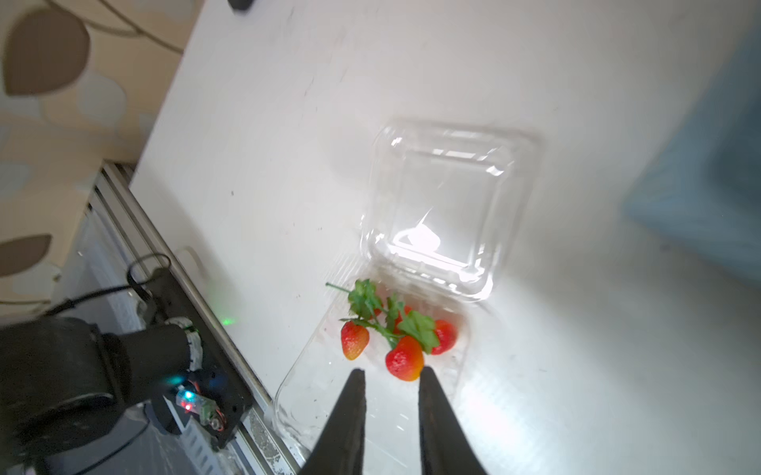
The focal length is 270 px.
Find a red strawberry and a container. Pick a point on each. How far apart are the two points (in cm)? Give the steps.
Red strawberry: at (405, 361), depth ≈ 16.9 cm
Container: at (450, 180), depth ≈ 19.2 cm
Gap across the image ≈ 11.7 cm
Depth gap = 19.2 - 16.9 = 2.3 cm
Straight-line distance = √(gap across the image² + depth gap²) = √(11.7² + 2.3²) = 11.9 cm
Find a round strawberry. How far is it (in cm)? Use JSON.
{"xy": [445, 330], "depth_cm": 17.9}
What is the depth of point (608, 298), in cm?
15.4
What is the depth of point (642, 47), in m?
0.153
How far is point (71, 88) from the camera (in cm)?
35.9
